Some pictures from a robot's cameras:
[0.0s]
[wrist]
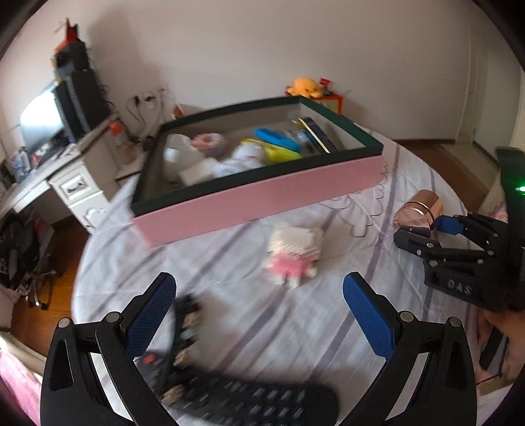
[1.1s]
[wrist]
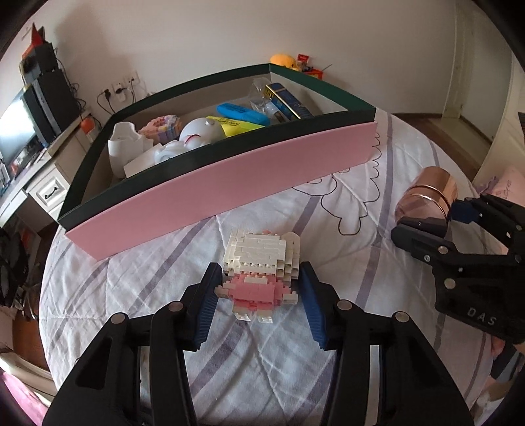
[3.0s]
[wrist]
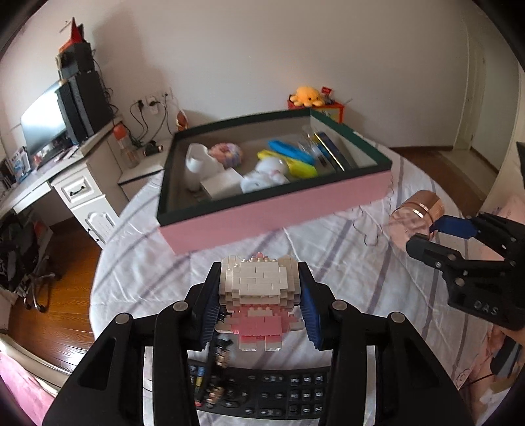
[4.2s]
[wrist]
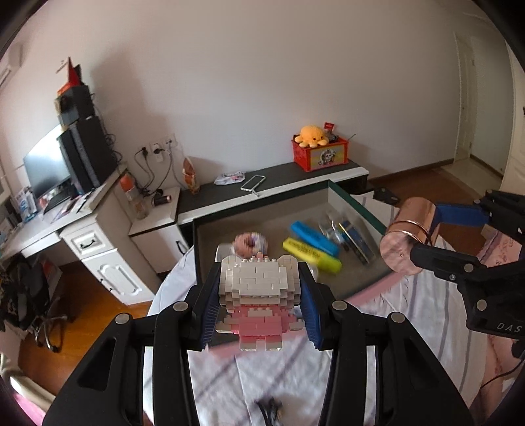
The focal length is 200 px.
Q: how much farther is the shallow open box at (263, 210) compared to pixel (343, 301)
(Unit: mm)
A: 299
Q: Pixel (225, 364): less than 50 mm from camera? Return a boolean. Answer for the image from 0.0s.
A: false
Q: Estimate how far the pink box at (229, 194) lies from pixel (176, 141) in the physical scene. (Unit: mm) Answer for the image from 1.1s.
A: 56
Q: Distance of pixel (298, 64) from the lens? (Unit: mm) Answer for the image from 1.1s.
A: 994
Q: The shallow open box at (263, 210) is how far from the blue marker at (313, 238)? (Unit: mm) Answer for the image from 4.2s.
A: 108
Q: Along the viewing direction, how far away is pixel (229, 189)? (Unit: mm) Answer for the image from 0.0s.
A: 175
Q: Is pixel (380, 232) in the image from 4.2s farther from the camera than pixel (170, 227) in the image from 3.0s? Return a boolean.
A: true
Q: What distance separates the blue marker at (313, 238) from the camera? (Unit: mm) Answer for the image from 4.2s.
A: 321
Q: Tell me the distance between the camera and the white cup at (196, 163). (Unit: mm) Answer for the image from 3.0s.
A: 242
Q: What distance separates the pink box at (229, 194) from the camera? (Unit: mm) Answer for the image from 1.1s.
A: 142
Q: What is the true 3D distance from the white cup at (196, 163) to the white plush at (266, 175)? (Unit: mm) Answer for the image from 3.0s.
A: 95
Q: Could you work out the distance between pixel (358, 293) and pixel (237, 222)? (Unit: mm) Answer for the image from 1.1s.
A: 95
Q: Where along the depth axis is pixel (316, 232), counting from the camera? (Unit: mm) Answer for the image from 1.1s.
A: 133
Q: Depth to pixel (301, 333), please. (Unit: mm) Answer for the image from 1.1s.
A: 95
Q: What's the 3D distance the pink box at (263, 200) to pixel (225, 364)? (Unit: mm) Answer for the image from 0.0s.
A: 146
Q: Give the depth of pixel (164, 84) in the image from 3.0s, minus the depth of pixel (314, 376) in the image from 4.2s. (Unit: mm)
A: 751
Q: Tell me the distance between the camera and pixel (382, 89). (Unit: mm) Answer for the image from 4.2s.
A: 1165
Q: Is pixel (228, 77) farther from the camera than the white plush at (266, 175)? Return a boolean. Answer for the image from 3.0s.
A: true
